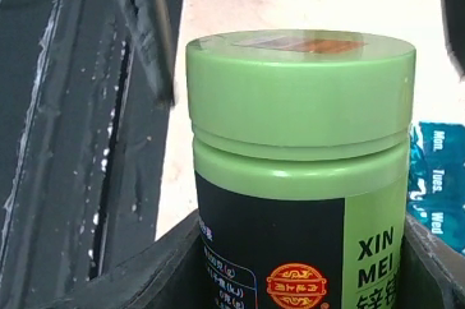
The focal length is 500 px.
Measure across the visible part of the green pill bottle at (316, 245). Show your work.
True size ≈ 4.3 cm
Opposite edges: (205, 245), (400, 245)
Apparent size = 400 − 205 = 195 px
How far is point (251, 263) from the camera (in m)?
0.103
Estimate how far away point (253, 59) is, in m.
0.089
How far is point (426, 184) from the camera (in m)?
0.325
